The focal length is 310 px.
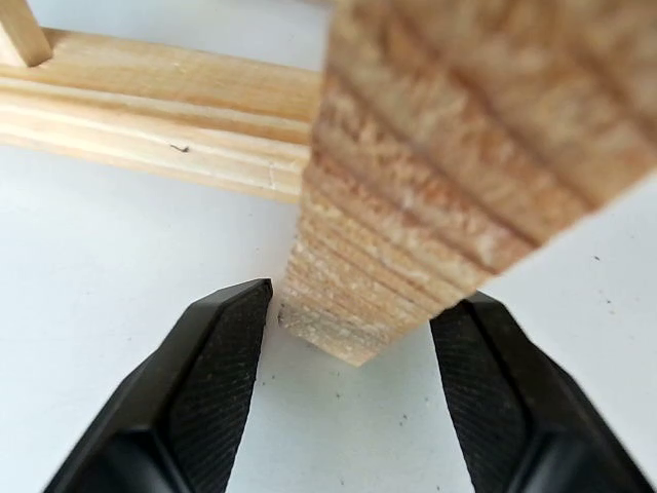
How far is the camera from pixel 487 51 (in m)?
0.028

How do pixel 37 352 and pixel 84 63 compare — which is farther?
pixel 84 63

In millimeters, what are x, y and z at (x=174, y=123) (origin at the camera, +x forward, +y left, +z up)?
(96, 50, 44)

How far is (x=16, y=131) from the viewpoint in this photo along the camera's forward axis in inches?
4.17

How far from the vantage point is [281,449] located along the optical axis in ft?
0.253

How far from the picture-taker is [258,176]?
0.103m

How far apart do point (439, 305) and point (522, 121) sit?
3.3 cm

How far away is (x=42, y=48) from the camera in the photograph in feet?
0.349

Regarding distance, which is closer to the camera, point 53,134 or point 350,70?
point 350,70

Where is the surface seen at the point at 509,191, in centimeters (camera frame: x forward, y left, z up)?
(3.5, -1.9, 0.8)

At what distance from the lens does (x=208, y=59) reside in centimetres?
11.1

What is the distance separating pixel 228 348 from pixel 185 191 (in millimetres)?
66

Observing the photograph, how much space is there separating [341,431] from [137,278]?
0.074m

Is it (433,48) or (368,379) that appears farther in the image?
(368,379)

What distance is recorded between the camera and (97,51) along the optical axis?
0.365ft

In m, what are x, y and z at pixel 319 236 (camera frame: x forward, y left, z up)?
(0.053, 0.003, 0.005)

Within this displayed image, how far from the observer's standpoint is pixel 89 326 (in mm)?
87

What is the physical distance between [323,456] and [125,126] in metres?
0.112

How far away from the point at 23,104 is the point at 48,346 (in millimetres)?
78

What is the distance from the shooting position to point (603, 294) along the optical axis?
10.9 centimetres

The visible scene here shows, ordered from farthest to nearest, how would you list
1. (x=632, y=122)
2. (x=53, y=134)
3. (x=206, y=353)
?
1. (x=53, y=134)
2. (x=206, y=353)
3. (x=632, y=122)

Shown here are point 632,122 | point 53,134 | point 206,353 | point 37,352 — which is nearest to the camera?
point 632,122
